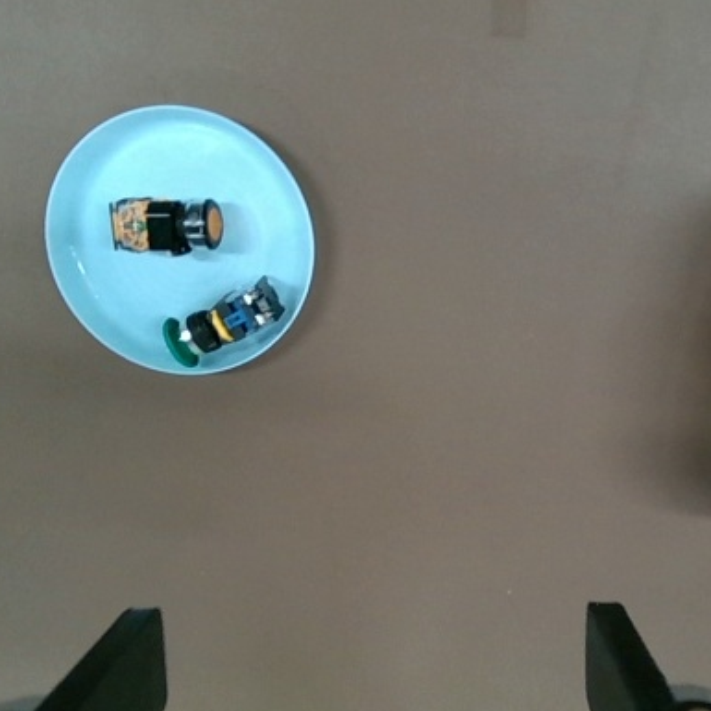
Operator: Point to the orange switch, then give the depth in cm. If it isn't there, say "n/a".
Robot: (167,224), 47.3cm
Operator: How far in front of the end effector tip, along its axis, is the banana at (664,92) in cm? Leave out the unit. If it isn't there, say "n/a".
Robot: n/a
